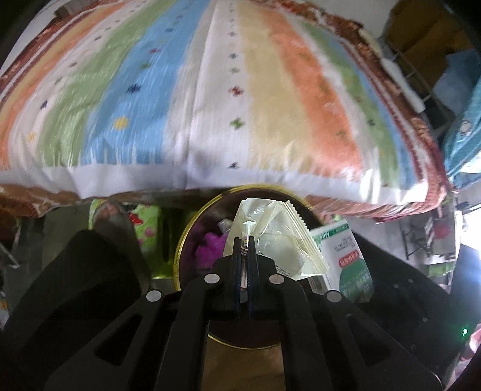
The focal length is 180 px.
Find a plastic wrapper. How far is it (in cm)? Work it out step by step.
Location: (281, 235)
Edges: (233, 220), (319, 249)
Apparent span = sqrt((319 - 233)^2 + (249 - 220)^2) = 91 px
Actual span: about 7.0 cm
Depth = focal length * actual span / apparent span = 180 * 7.0 / 91 = 13.8 cm
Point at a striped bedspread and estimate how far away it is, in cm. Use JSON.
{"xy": [131, 96], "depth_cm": 18.3}
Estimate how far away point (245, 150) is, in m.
0.217
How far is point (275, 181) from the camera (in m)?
0.257
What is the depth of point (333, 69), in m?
0.380
